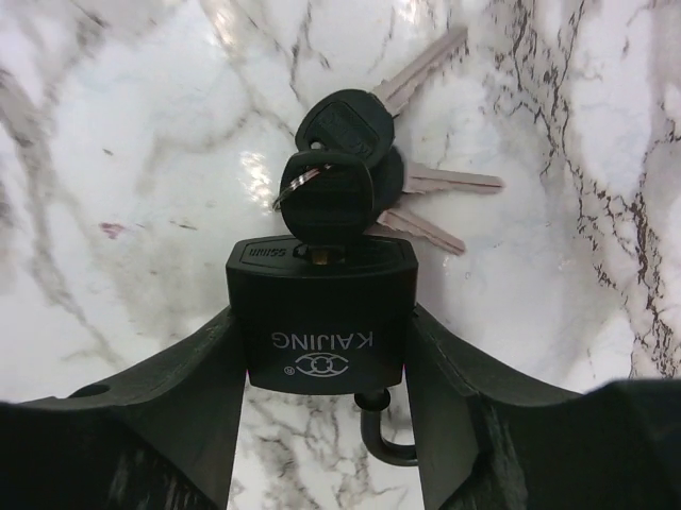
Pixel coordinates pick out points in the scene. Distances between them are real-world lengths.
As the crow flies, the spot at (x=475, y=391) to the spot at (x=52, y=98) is 16.6 centimeters.
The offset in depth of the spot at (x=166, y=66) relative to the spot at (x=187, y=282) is -3.0 centimeters.
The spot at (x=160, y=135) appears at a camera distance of 14.8 centimeters.
